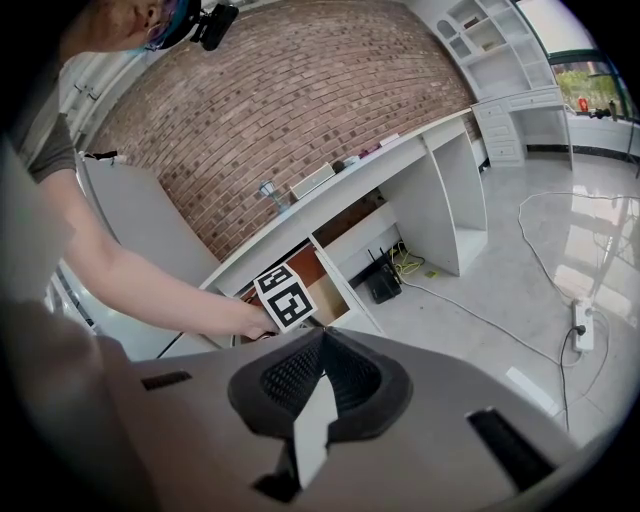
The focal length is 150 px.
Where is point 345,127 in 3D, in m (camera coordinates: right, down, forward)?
(0.139, -0.823, 0.793)

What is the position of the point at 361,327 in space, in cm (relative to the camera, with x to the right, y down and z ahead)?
(5.8, 11.1, 21.8)

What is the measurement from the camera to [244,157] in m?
0.72

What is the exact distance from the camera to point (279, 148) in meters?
0.75

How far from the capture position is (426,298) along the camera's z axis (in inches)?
28.05

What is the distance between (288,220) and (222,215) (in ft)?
2.23

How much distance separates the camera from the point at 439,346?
502 millimetres

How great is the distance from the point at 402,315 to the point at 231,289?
80.0 centimetres

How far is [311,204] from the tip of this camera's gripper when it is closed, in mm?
327

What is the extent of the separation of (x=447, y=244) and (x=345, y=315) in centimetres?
72.1

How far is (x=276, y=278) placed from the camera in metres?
0.23

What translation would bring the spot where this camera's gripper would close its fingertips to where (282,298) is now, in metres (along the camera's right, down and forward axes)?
(-0.052, 0.008, 0.102)

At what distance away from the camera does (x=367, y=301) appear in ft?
3.07

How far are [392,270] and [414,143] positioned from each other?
0.75 metres

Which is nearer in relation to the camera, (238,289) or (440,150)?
(238,289)

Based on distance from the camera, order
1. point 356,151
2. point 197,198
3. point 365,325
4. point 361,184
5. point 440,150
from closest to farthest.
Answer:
point 365,325 < point 361,184 < point 440,150 < point 197,198 < point 356,151

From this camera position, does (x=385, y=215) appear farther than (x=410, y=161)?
Yes

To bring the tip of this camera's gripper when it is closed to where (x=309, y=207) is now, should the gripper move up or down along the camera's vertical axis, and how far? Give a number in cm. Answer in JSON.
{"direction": "up", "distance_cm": 17.7}

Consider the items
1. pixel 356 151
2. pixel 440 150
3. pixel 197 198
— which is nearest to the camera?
pixel 440 150

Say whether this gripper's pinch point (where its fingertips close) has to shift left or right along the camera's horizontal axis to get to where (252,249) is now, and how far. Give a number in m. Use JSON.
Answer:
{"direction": "left", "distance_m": 0.179}

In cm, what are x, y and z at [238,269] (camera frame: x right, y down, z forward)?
(-23.4, 3.8, 38.2)

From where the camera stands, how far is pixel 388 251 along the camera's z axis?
105.9 centimetres

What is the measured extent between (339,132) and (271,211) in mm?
661

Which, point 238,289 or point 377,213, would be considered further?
point 377,213

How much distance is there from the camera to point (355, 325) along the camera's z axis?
21.1 cm

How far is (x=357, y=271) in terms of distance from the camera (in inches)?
41.21

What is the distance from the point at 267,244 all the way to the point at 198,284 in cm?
45.0
